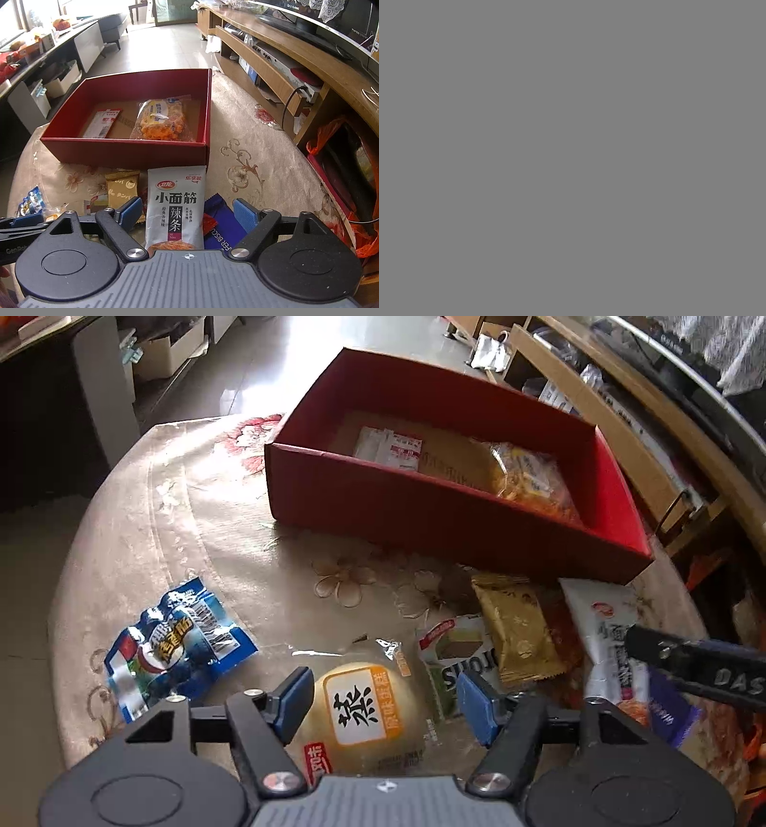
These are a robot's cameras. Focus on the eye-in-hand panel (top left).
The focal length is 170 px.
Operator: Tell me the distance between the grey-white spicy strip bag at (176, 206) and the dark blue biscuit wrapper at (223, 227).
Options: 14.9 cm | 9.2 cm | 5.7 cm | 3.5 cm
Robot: 5.7 cm
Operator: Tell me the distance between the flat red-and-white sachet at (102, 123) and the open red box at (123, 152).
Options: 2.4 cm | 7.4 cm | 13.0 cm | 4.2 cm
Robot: 13.0 cm
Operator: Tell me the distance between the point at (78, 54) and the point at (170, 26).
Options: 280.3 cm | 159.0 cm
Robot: 159.0 cm
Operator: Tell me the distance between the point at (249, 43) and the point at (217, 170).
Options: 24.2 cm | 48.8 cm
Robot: 48.8 cm
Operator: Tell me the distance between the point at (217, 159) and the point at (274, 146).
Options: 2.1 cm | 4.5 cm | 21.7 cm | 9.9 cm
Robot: 9.9 cm
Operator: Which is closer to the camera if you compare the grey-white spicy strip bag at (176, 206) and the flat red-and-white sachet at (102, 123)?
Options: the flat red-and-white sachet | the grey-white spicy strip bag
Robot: the grey-white spicy strip bag
